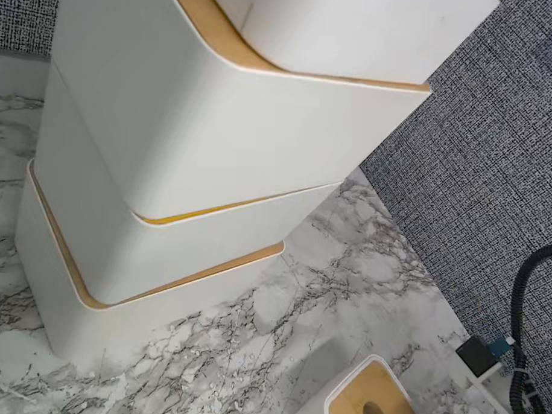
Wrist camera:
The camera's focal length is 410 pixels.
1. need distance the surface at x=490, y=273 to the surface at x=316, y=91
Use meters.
0.68
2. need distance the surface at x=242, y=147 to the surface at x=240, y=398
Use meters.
0.28
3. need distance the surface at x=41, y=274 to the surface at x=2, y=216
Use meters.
0.09
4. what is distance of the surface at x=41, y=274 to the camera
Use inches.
12
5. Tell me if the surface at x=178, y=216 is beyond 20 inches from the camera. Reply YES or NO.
NO.
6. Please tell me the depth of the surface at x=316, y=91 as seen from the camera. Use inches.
8
